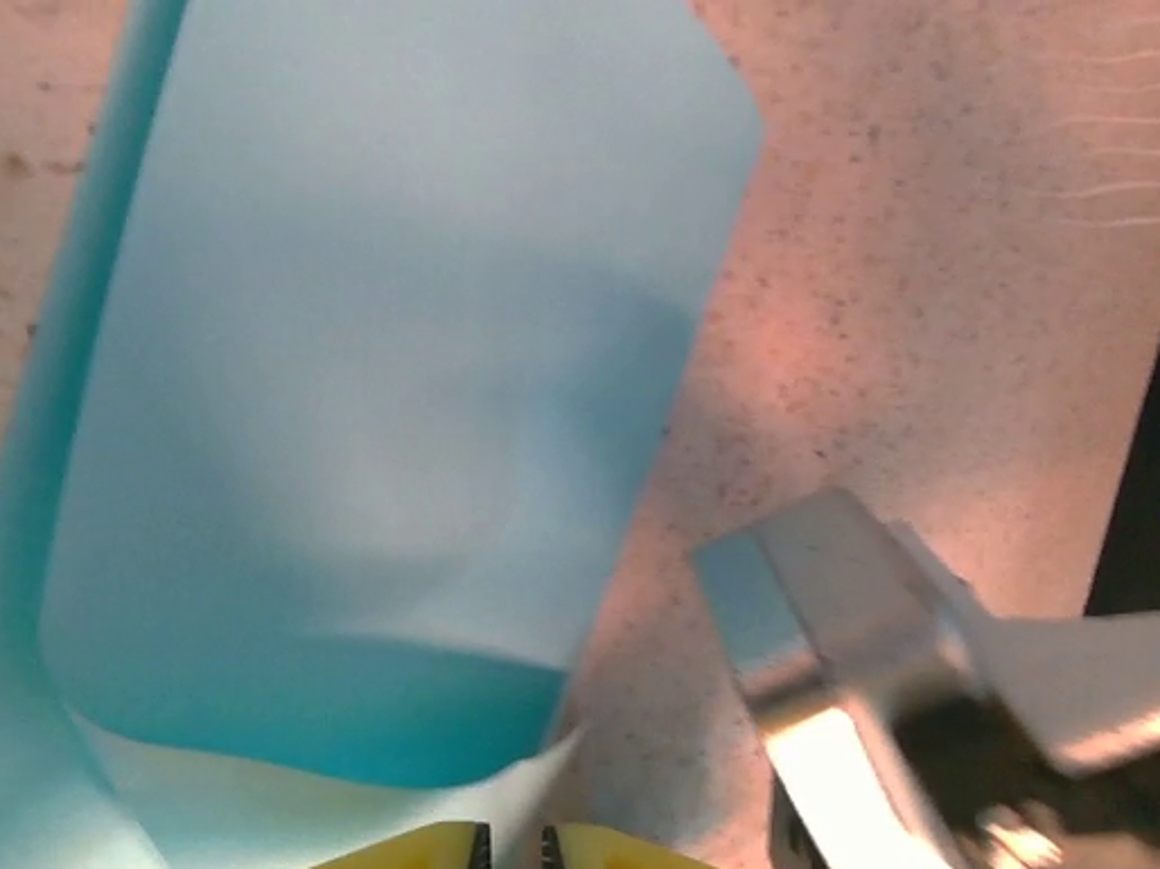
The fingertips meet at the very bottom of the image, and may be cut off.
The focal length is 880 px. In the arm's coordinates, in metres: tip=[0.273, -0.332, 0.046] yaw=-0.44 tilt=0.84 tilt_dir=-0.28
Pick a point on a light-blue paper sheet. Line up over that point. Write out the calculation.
Light-blue paper sheet: at (393, 253)
Where the gripper would land: (317, 734)
Error right in the image: about 0.017 m
Error up in the image: about 0.061 m
Image right, in the arm's axes = (cos(yaw), sin(yaw)) = (cos(-0.44), sin(-0.44)) = (0.905, -0.426)
Image up, in the arm's axes = (-sin(yaw), cos(yaw)) = (0.426, 0.905)
Move = error right * image right + error up * image up = 0.017 * (0.905, -0.426) + 0.061 * (0.426, 0.905) = (0.041, 0.048) m
Goal = tip + move = (0.273, -0.332) + (0.041, 0.048) = (0.314, -0.284) m
Distance to move = sqrt(0.041^2 + 0.048^2) = 0.063 m
Lined up before the move (within 0.02 m)? 0.063 >= 0.02, so no
